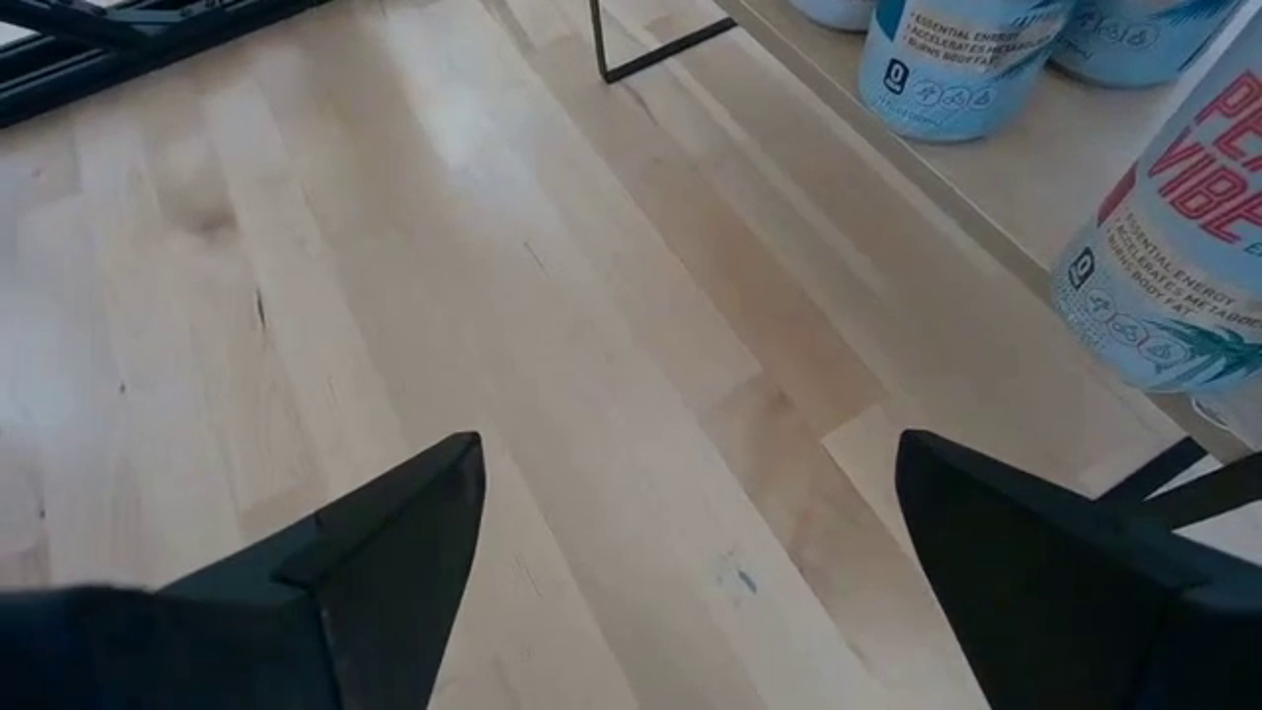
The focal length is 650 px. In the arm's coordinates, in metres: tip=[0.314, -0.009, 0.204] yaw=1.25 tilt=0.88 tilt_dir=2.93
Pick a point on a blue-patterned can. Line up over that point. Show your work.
Blue-patterned can: pixel (957, 52)
Where the gripper would land: (711, 621)
Gap right in the picture: about 0.085 m
Gap up in the picture: about 0.137 m
Picture right, in the arm's axes = (cos(yaw), sin(yaw)) = (cos(1.25), sin(1.25)) = (0.315, 0.949)
Picture up, in the arm's axes = (-sin(yaw), cos(yaw)) = (-0.949, 0.315)
Move = gap right * picture right + gap up * picture up = 0.085 * (0.315, 0.949) + 0.137 * (-0.949, 0.315) = (-0.103, 0.124) m
Goal = tip + move = (0.314, -0.009) + (-0.103, 0.124) = (0.211, 0.115) m
Distance to move = sqrt((-0.103)^2 + 0.124^2) = 0.161 m
Lined up before the move (within 0.02 m)? 0.161 >= 0.02, so no
